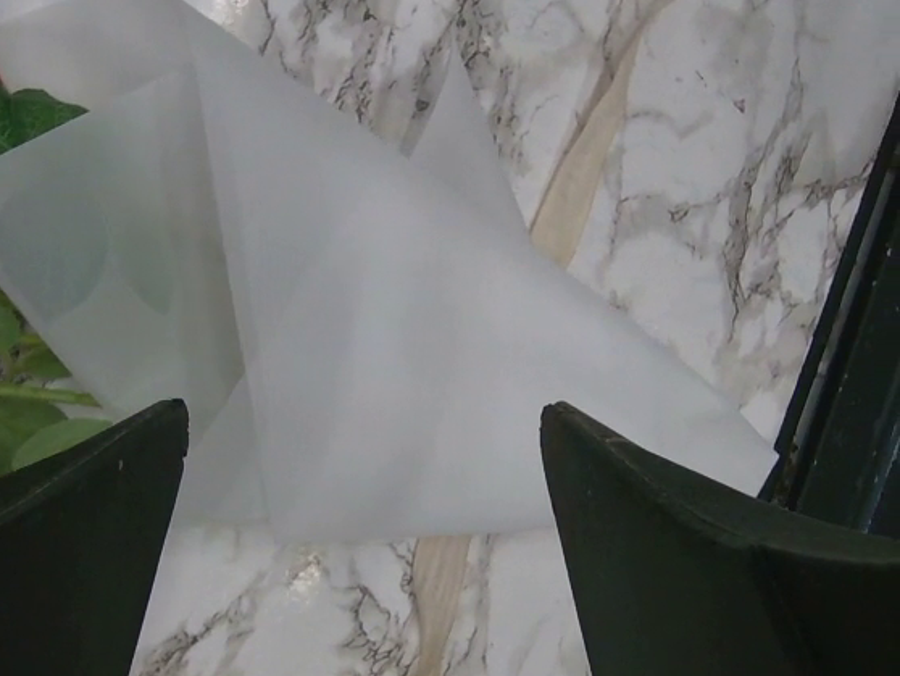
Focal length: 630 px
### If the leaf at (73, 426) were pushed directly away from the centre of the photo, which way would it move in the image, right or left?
Left

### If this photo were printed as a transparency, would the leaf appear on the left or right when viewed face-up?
Left

